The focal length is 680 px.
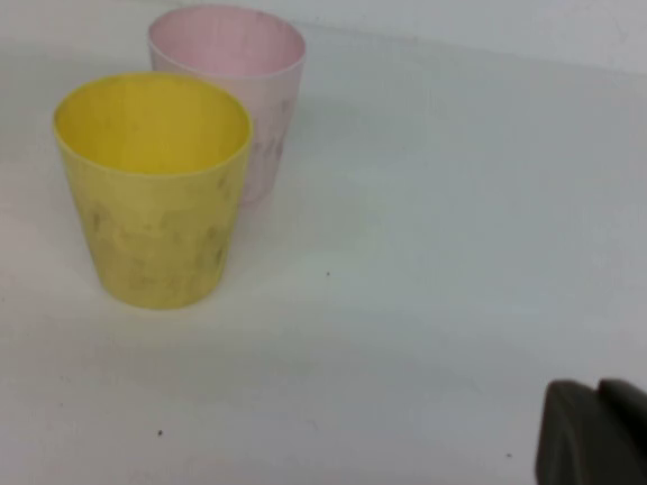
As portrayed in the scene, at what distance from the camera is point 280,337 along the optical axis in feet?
1.007

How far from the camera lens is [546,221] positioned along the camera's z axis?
0.402m

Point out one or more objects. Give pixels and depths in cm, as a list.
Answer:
- yellow cup (156,185): 24.7 cm

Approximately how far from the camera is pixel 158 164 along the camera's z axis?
32.0 cm

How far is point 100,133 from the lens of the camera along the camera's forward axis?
0.295 metres

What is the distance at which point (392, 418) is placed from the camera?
0.928ft

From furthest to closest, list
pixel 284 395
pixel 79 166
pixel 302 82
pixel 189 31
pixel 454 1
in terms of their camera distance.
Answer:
pixel 454 1 → pixel 302 82 → pixel 189 31 → pixel 284 395 → pixel 79 166

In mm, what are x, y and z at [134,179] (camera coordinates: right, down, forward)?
(-68, -23, 244)

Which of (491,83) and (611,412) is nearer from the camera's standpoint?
(611,412)

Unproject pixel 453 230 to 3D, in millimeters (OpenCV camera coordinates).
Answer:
(73, -7, 384)

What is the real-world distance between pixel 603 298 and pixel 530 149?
13.8 cm

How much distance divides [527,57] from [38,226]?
16.43 inches

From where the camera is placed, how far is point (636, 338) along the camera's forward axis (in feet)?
1.110

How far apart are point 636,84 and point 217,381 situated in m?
0.450

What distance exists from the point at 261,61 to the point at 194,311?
14.5cm

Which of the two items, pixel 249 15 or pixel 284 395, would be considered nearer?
pixel 284 395

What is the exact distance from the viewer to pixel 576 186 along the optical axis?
0.435m

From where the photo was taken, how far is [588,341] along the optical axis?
13.09 inches
